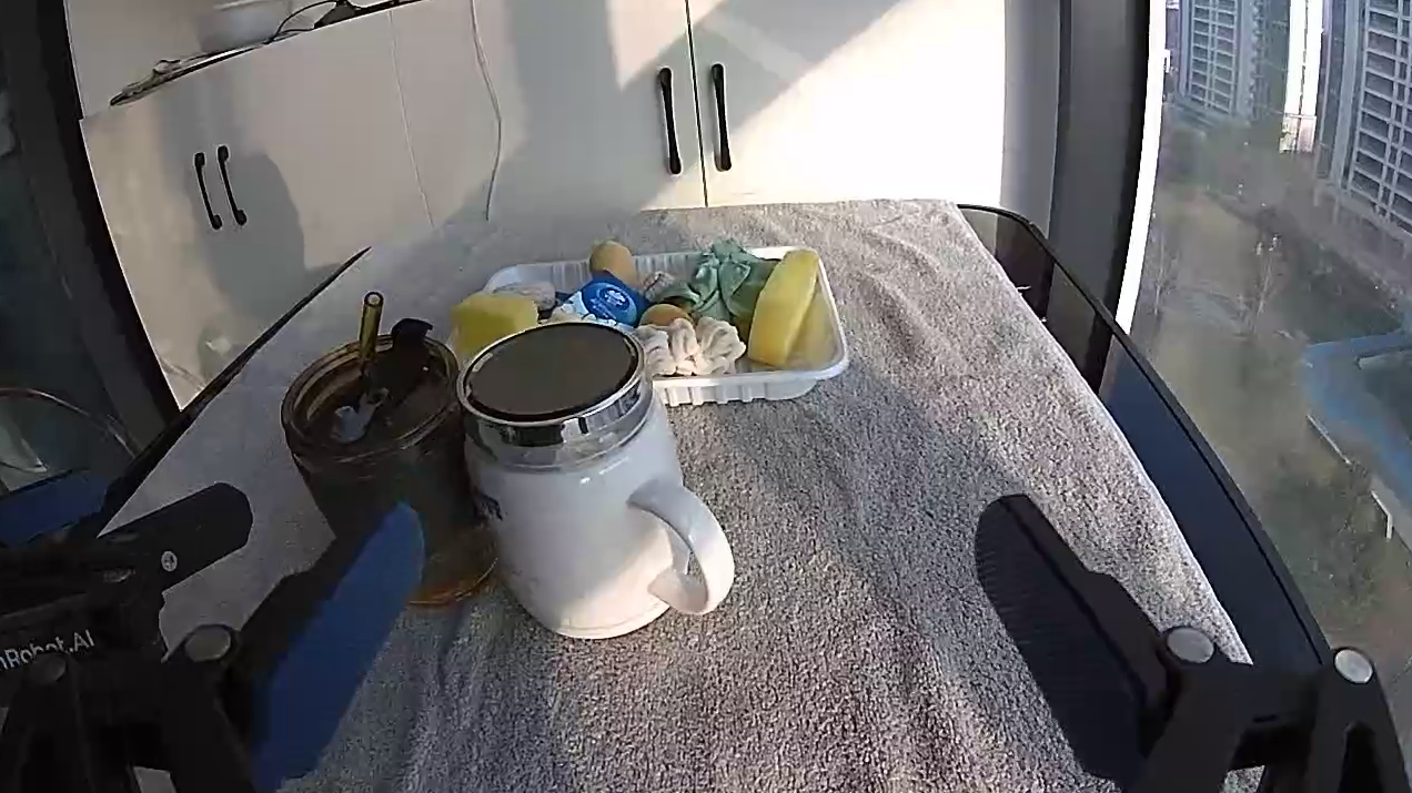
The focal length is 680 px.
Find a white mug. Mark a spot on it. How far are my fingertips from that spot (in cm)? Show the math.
Where the fingertips would meet: at (701, 493), depth ≈ 12.9 cm
White mug: at (584, 514), depth ≈ 24.0 cm
Forward = object depth − fingertip depth = 24.0 − 12.9 = 11.1 cm
Right of the fingertips ≈ -4.2 cm
Down from the fingertips ≈ 4.0 cm
Distance = √(forward² + right² + down²) = √(11.1² + (-4.2)² + 4.0²) = 12.5 cm
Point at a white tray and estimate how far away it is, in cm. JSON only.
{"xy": [806, 375], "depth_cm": 39.4}
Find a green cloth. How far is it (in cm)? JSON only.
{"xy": [728, 278], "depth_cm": 47.4}
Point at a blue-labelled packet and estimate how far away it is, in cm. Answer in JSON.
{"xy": [603, 303], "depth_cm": 48.6}
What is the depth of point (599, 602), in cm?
26.2
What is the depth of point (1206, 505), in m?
0.29
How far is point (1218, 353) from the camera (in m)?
0.77
